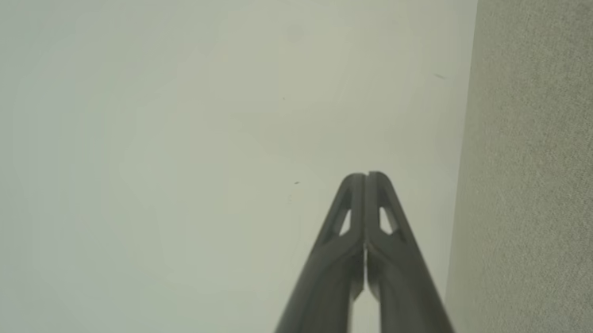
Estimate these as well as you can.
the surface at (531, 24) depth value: 9 inches
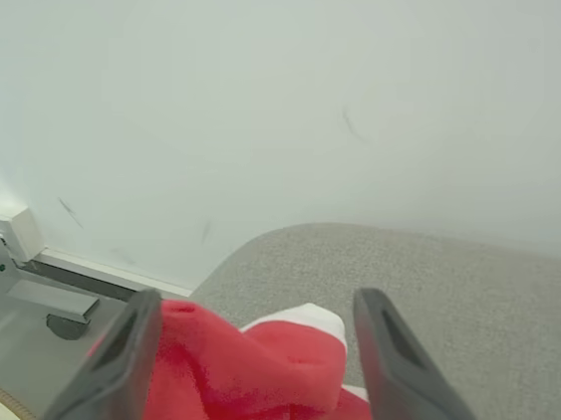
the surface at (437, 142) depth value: 18 inches
